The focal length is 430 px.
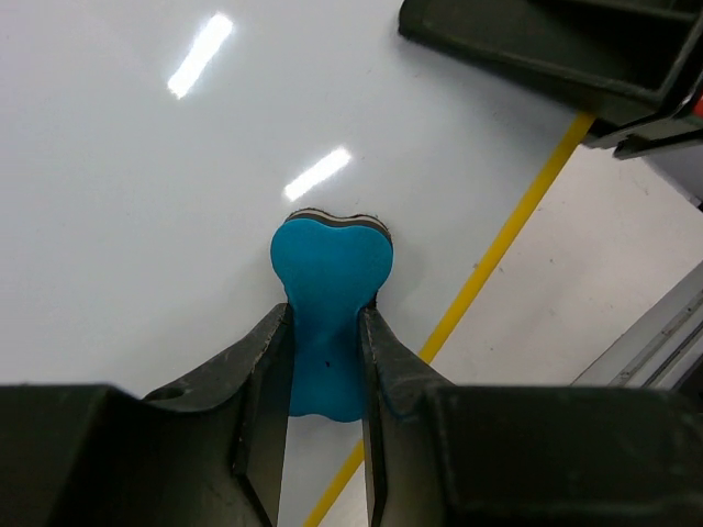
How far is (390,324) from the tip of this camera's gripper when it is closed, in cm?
2.4

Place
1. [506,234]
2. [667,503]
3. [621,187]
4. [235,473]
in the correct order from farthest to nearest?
[621,187] > [506,234] > [235,473] > [667,503]

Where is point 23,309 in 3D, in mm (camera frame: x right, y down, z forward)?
(-124, 16, 165)

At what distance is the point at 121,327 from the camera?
16.8cm

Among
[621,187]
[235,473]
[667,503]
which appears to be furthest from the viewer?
[621,187]

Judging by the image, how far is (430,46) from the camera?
0.448 ft

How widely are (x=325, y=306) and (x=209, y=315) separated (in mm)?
55

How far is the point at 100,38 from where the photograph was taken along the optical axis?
0.480 ft

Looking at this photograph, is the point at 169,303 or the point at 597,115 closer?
the point at 597,115

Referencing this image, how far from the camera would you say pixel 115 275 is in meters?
0.17

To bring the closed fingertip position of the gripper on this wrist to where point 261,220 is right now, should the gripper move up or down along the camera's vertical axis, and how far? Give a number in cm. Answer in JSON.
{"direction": "up", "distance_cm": 3.4}

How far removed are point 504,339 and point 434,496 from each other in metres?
0.35

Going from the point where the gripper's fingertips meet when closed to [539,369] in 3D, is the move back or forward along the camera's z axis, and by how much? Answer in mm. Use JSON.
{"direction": "forward", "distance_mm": 202}

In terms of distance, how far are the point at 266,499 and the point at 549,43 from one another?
143mm

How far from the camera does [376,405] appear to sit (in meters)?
0.07

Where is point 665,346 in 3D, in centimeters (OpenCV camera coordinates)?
(28.1, 6.9, 37.2)

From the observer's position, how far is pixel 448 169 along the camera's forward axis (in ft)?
0.48

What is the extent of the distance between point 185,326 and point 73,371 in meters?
0.05

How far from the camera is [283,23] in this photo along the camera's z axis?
143 mm

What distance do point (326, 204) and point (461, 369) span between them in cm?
24.2

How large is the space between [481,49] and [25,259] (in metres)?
0.18

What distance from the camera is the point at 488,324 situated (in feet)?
1.19

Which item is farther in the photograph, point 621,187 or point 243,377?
point 621,187

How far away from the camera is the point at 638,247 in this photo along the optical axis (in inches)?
16.37

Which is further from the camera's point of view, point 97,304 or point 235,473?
point 97,304

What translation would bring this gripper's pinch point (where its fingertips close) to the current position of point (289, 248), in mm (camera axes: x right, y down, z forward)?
(-11, -23, -18)

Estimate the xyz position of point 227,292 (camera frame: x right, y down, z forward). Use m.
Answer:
(-0.044, 0.009, 0.163)
